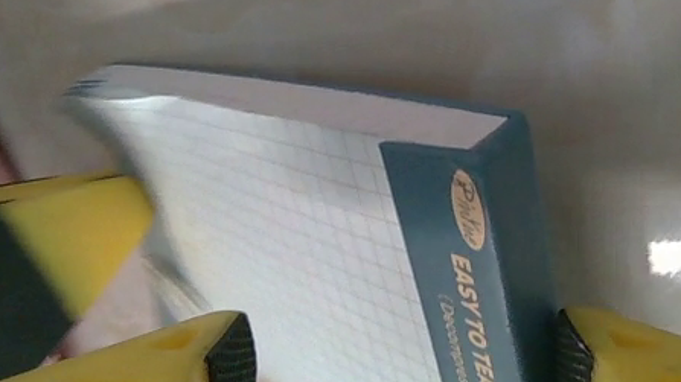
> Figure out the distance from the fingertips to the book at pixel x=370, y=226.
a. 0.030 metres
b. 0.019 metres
b
